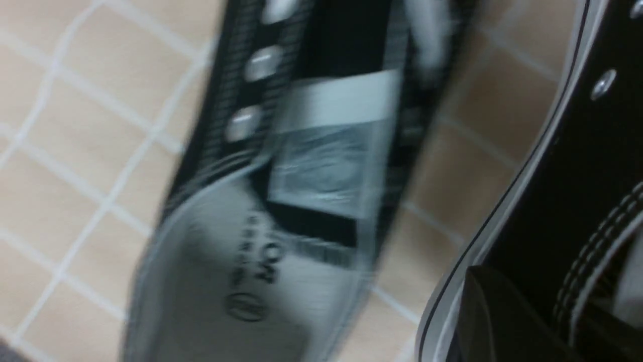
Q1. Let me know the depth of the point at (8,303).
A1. 20.6 cm or so.

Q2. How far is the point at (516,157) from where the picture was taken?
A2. Close to 19.3 cm.

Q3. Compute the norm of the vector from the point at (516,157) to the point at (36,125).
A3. approx 21.0 cm

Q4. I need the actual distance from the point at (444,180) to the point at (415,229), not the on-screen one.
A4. Somewhere around 2.5 cm.

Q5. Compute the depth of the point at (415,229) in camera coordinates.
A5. 19.7 cm or so.

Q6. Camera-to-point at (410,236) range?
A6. Roughly 19.7 cm.

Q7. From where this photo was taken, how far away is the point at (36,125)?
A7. 20.2 cm from the camera.

